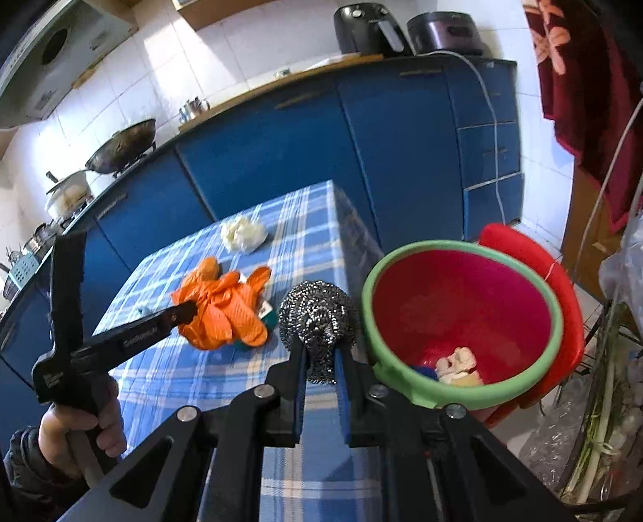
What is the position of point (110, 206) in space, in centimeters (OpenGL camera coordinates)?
(-65.9, 18.4, -57.9)

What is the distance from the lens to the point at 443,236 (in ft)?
3.073

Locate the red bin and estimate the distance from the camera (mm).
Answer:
(463, 306), 371 mm

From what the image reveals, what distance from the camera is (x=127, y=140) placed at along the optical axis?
0.626m

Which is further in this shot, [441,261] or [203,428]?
[441,261]

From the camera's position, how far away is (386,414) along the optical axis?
0.215 ft

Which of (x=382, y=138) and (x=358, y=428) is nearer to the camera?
(x=358, y=428)

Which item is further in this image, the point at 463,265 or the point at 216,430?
the point at 463,265

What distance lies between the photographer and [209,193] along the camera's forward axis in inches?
26.22

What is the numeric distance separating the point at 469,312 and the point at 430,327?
76 millimetres

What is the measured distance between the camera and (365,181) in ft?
2.468

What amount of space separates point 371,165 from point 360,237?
0.324 metres

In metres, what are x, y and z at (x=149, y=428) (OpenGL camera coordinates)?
(-0.176, -0.166, -0.171)

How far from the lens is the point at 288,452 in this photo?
0.446ft

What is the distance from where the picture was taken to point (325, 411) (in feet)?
0.507

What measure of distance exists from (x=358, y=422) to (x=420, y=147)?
0.837m

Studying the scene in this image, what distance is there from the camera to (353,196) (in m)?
0.771

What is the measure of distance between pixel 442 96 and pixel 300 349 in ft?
2.891

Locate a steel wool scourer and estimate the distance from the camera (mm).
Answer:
(318, 318), 122 mm
